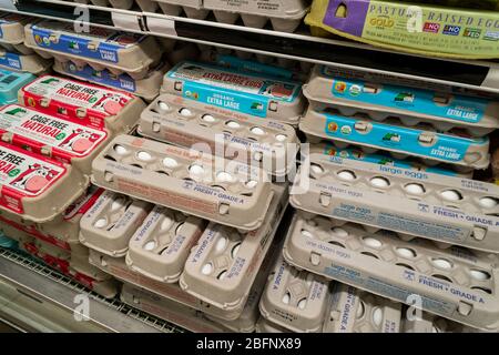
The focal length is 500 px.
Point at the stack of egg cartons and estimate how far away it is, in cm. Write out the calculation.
Location: (197, 196)
Edges: (162, 316), (237, 72)
Size in pixels = sqrt((237 - 162)^2 + (316 - 72)^2) = 255 px
Actual size ≈ 42.0 cm
Distance from the camera = focal length * actual size / size in pixels = 500 * 42.0 / 255 = 82.4 cm
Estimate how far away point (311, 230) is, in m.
0.825
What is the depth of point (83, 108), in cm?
93.5
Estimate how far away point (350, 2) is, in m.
0.691
